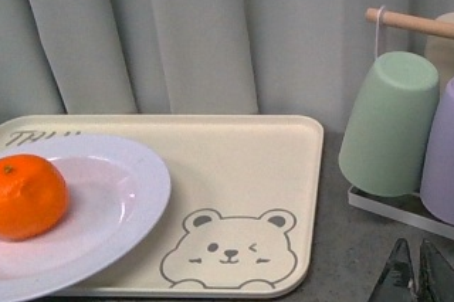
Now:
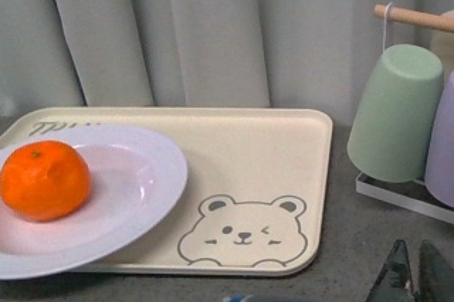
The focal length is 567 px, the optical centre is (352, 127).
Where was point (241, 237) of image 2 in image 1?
[228, 255]
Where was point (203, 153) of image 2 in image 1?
[187, 165]
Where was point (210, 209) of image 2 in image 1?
[195, 224]
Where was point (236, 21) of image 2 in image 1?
[221, 26]
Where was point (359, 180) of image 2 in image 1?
[351, 192]
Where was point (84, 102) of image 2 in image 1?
[64, 110]
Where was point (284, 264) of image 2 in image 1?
[273, 285]
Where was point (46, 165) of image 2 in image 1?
[19, 181]
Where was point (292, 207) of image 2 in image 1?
[282, 222]
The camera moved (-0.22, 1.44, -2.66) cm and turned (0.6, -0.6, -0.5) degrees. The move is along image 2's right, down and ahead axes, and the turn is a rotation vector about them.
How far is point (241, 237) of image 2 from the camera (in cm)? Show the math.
Match in image 1: (228, 255)
Lens distortion: small
Corrected for the turn = (228, 255) rotated by (-0.6, 0.6, 0.5) degrees = (233, 260)
Parallax in y = 260 - 237 = 23 px
Pixels from centre = 260 - 127 = 133 px
Depth = (focal length * move down - pixels from centre * move ahead) / parallax = (567 * 1.44 - 133 * (-2.66)) / 23 = (816.48 - (-353.78)) / 23 = 1170.26 / 23 = 50.9 cm
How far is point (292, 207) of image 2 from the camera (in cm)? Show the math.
Match in image 1: (282, 222)
Lens distortion: small
Corrected for the turn = (282, 222) rotated by (-0.6, 0.6, 0.5) degrees = (287, 227)
Parallax in y = 227 - 207 = 20 px
Pixels from centre = 227 - 127 = 100 px
Depth = (focal length * move down - pixels from centre * move ahead) / parallax = (567 * 1.44 - 100 * (-2.66)) / 20 = (816.48 - (-266)) / 20 = 1082.48 / 20 = 54.1 cm
